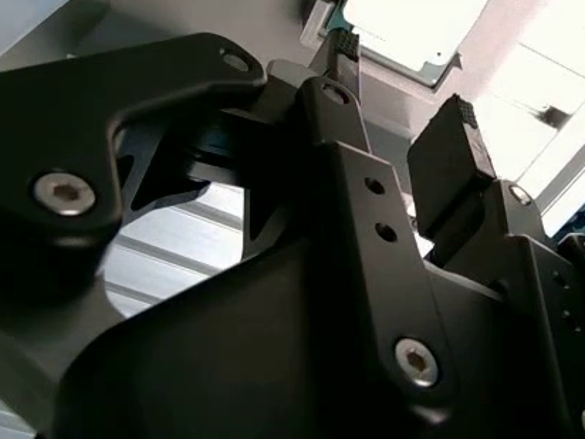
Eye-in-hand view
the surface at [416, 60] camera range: 19.5 centimeters
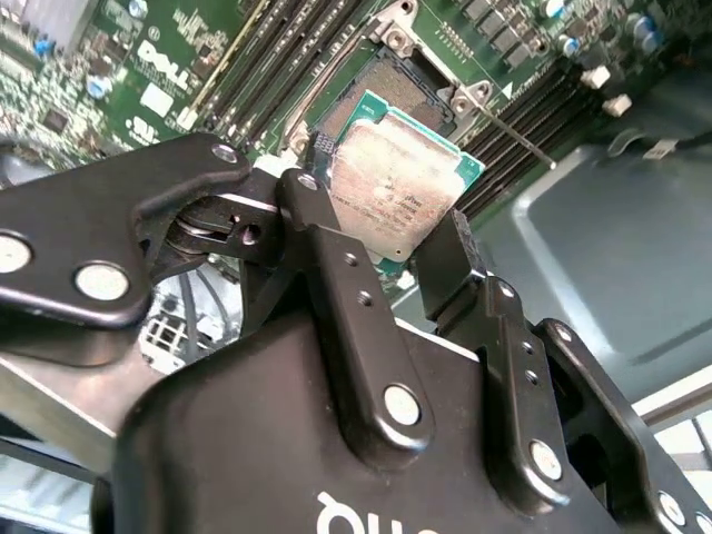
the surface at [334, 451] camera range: 6.3 centimeters
